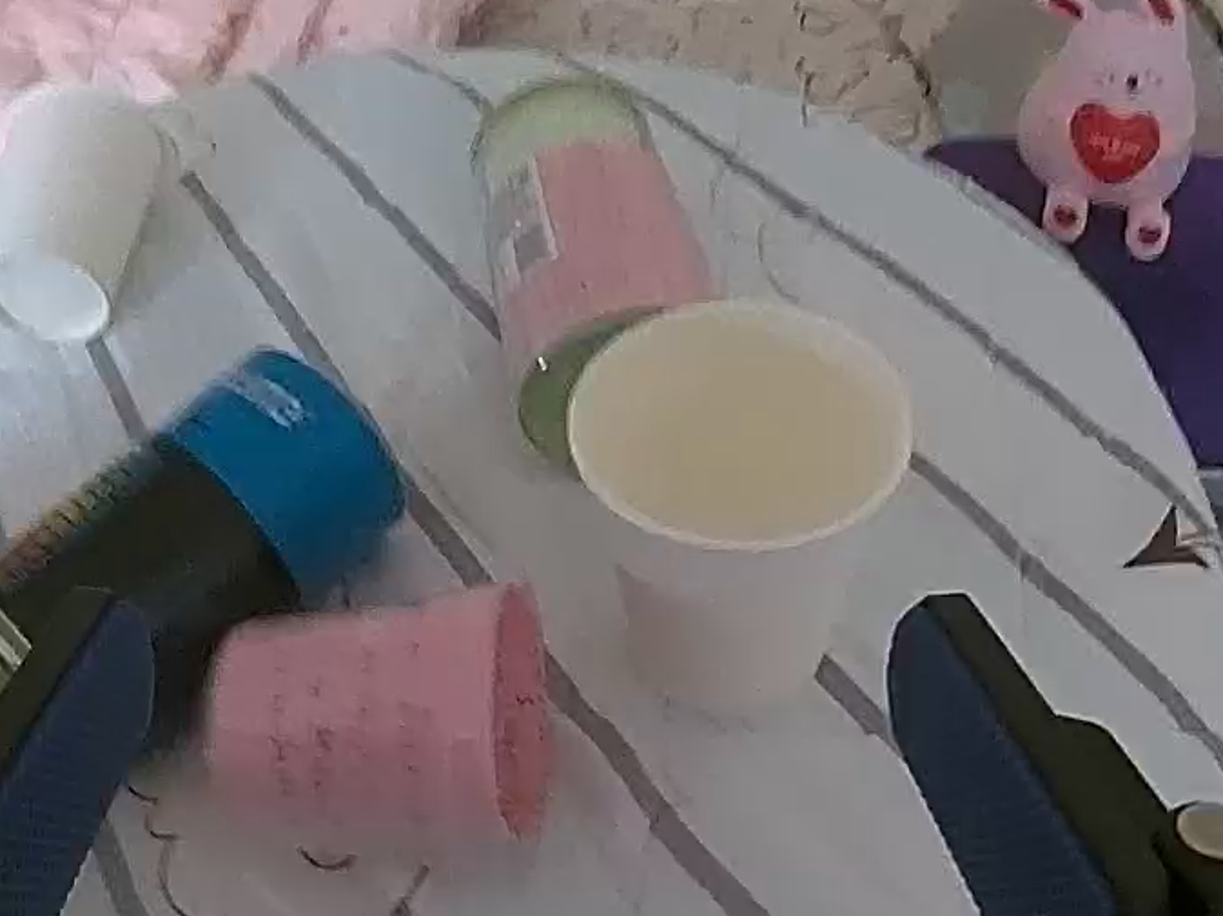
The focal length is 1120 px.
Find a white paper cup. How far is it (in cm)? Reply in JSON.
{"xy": [741, 436], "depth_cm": 22.9}
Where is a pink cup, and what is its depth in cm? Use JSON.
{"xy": [400, 722], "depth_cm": 21.9}
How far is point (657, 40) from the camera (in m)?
1.428
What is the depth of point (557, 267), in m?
0.319
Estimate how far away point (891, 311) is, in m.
0.375
